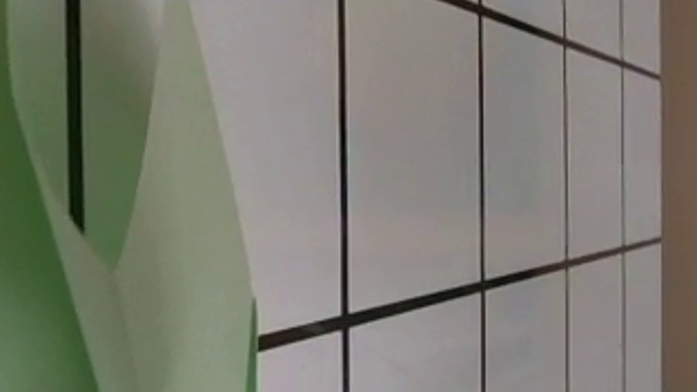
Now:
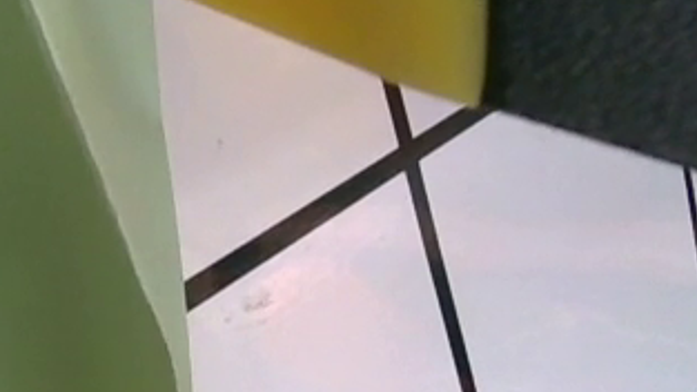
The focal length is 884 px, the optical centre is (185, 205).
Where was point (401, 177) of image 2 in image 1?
out of view
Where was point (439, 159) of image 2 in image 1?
out of view
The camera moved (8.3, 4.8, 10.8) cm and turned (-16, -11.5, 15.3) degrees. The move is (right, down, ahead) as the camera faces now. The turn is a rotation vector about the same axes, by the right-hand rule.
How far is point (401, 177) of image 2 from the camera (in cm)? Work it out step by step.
Same point in image 1: out of view, so can't triangulate
Depth ~ 14.4 cm
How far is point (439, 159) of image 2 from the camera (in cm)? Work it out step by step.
Same point in image 1: out of view, so can't triangulate
Depth ~ 15.0 cm
